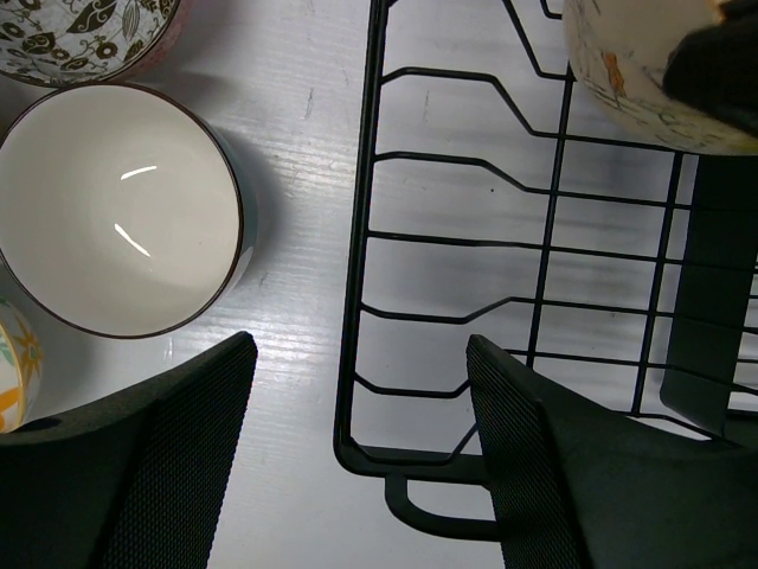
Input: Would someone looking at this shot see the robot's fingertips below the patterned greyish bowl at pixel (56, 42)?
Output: yes
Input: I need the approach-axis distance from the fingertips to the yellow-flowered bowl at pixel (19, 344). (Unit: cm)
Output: ~4.2 cm
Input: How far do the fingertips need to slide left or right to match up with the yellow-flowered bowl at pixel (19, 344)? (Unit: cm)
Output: 17.6 cm to the left
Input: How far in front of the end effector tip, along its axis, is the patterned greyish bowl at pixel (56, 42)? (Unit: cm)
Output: ~16.3 cm
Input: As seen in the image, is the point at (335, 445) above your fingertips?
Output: no
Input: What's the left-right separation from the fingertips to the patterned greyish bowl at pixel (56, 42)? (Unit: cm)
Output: 16.1 cm to the left
